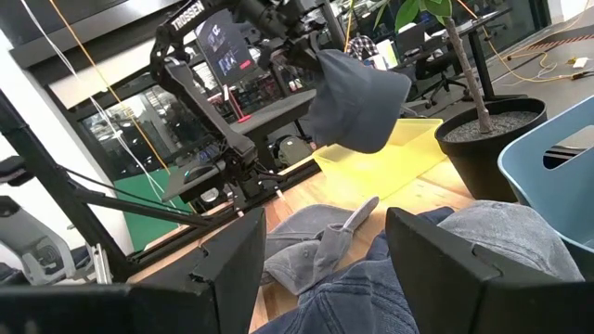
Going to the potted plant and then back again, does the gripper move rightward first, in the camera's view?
yes
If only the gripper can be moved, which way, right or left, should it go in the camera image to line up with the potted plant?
right
